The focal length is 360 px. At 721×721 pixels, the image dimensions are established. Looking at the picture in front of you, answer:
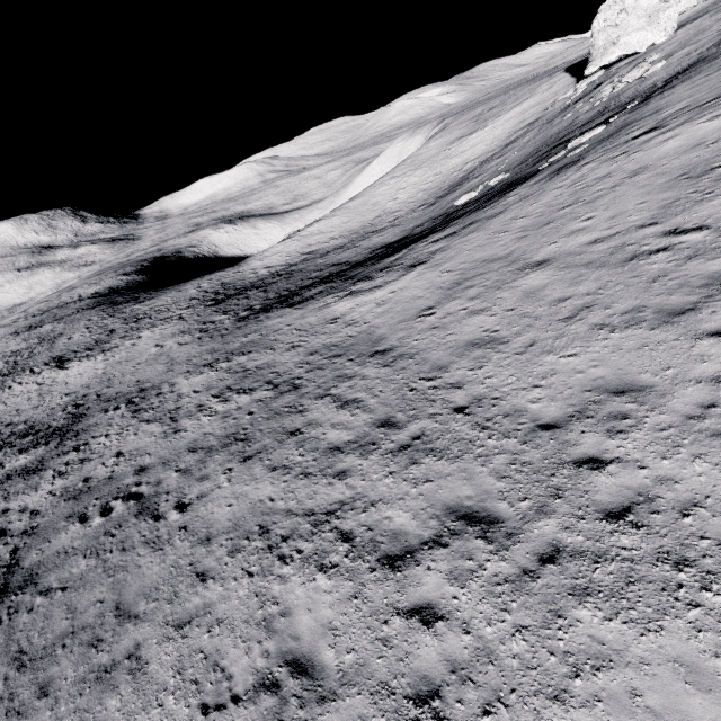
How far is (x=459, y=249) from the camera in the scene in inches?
732

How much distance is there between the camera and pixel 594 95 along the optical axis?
30.8 m

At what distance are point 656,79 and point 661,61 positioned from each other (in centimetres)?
268

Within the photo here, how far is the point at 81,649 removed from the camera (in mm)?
8789

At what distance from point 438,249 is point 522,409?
14083mm

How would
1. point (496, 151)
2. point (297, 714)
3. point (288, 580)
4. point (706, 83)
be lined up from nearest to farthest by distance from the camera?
point (297, 714) → point (288, 580) → point (706, 83) → point (496, 151)

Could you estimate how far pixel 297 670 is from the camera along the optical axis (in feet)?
21.0

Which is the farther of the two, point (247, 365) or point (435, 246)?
point (435, 246)

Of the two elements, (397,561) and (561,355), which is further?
(561,355)

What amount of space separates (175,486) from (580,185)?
20975 mm

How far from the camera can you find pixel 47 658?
29.4 ft

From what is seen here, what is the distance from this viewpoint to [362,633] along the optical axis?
21.1 feet

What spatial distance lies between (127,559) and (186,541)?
2132mm

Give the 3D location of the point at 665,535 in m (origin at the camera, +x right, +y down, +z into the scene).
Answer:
(4.66, 2.68, 5.51)

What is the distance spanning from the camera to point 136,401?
22.5 m

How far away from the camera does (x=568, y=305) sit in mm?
10609

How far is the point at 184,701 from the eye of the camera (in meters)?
6.84

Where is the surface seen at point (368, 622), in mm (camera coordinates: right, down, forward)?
(153, 4737, 6520)

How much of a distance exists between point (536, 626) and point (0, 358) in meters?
69.3

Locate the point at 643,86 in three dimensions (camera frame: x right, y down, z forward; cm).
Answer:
(1957, -1895, 2491)

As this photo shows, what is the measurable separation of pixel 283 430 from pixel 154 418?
1024 centimetres

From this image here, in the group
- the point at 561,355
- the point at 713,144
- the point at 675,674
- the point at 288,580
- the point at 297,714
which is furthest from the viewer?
the point at 713,144
